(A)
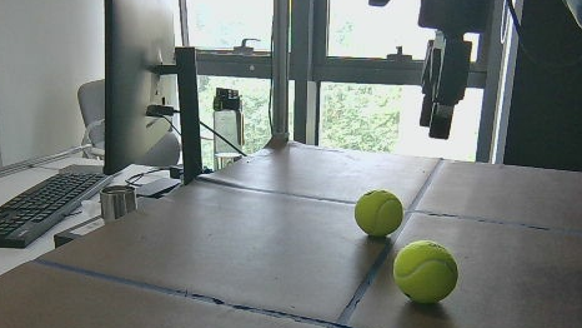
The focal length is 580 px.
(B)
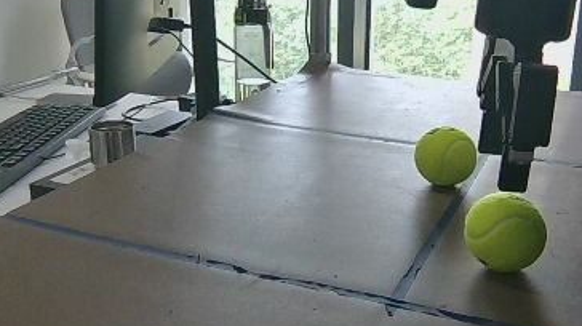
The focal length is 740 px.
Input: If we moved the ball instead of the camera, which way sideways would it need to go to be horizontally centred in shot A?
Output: Left
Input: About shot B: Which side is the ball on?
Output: Right
